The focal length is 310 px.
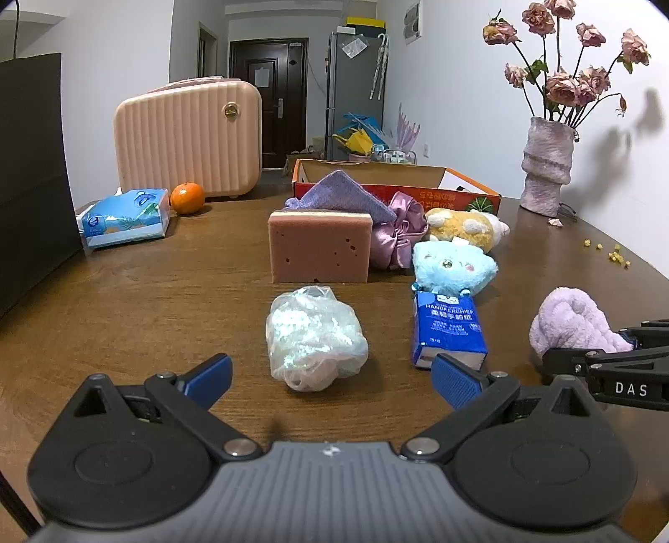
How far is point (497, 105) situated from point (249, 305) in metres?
1.354

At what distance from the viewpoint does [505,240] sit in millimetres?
466

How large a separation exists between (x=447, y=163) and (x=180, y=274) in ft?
5.494

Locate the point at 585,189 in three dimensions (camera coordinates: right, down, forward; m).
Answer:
(0.742, -0.264, 0.668)

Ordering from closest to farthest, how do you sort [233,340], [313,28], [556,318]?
[556,318]
[233,340]
[313,28]

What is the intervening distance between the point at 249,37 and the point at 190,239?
4.792 metres

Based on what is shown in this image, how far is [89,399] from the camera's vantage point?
2.70 inches

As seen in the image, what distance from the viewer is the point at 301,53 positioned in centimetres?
376.0

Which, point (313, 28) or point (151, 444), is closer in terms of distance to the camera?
point (151, 444)

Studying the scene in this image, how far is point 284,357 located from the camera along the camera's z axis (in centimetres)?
18.0

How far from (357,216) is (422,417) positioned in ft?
0.638

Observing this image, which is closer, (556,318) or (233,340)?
(556,318)

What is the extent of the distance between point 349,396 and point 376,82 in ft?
10.549

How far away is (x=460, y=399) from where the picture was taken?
4.21 inches

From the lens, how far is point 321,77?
3998 mm

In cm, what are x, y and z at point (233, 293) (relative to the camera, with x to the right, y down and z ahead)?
(-9.9, 1.4, 30.4)

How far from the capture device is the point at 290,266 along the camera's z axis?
1.032ft

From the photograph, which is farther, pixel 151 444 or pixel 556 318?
pixel 556 318

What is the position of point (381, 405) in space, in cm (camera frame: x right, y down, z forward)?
(3.2, 8.4, 19.4)

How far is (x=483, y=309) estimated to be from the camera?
293 mm

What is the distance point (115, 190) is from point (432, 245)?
3162 mm

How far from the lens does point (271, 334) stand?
190mm

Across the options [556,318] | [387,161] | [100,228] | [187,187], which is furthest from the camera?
[387,161]
